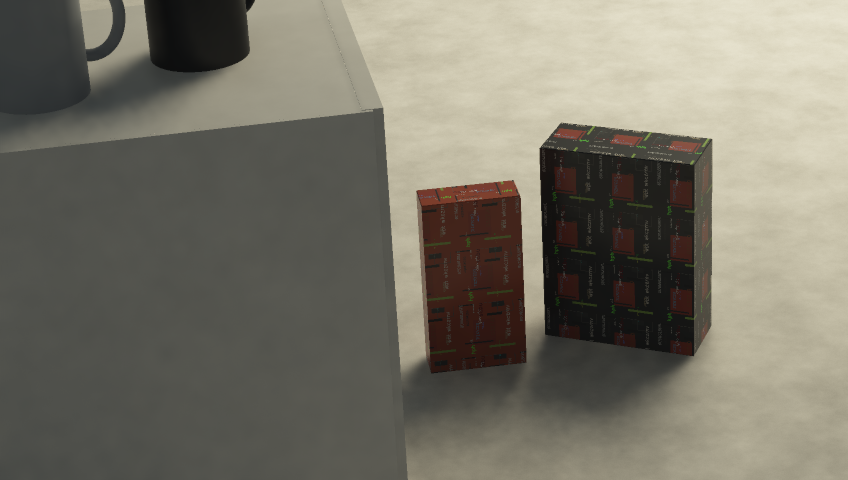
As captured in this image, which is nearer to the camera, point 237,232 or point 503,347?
point 237,232

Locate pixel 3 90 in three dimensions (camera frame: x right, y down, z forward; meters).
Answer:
(-0.322, -0.114, 1.672)

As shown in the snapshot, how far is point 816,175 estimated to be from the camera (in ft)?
8.370

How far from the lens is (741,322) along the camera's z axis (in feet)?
7.354

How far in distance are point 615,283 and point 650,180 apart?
0.405ft

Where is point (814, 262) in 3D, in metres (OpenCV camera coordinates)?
(0.421, 0.024, 2.353)

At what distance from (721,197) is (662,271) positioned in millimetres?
381

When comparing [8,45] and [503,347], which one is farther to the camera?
[503,347]

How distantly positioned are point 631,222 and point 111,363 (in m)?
0.639

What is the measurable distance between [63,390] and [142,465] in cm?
9.4

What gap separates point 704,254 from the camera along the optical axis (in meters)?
2.172

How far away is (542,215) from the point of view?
217.9cm

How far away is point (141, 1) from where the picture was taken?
3216mm

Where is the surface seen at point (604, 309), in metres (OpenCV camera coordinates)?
(0.182, 0.070, 2.199)

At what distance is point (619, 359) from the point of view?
2.186 meters

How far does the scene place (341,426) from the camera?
1760 mm

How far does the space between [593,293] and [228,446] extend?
0.563m

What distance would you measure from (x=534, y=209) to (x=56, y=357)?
3.030 ft

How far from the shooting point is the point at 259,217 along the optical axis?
166.8cm

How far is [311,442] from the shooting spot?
69.35 inches
